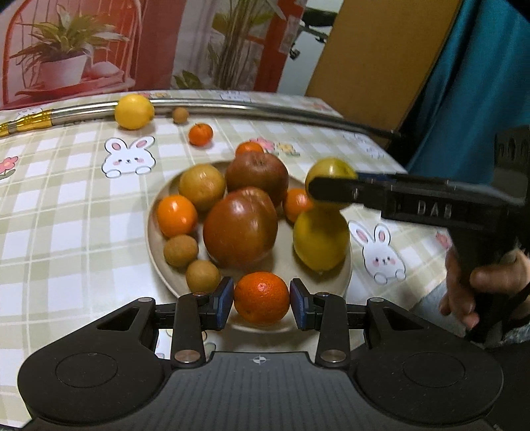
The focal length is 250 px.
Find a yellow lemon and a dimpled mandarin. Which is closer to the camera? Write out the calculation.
Yellow lemon: pixel (320, 240), depth ≈ 20.2 cm
Dimpled mandarin: pixel (262, 297), depth ≈ 13.1 cm
Compare the depths: 13.1 < 20.2
Closer to the camera: dimpled mandarin
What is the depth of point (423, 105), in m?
0.558
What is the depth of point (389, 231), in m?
0.313
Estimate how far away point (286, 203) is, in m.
0.256
